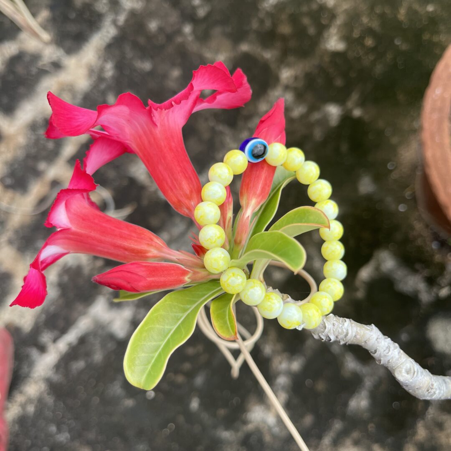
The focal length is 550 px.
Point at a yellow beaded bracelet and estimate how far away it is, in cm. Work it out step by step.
Pixel: (236, 274)
Endpoints: (240, 145), (309, 328)
Apparent span = √((309 - 240)² + (328 - 145)²) = 196 px
Real span ≈ 6.2 cm
Depth = focal length × real span / apparent span = 550 × 6.2 / 196 = 17.4 cm
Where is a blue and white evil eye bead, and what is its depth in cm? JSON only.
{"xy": [254, 149], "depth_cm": 17.6}
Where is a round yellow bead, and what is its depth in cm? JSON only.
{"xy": [270, 305], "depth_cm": 16.6}
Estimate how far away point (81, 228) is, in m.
0.172
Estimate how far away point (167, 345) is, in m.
0.171
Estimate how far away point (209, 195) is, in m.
0.171
